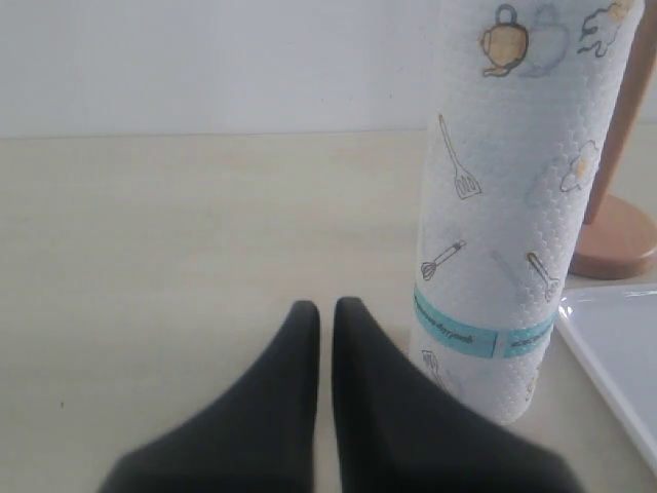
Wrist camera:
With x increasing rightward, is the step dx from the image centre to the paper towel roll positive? yes
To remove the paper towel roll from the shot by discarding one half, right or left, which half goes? right
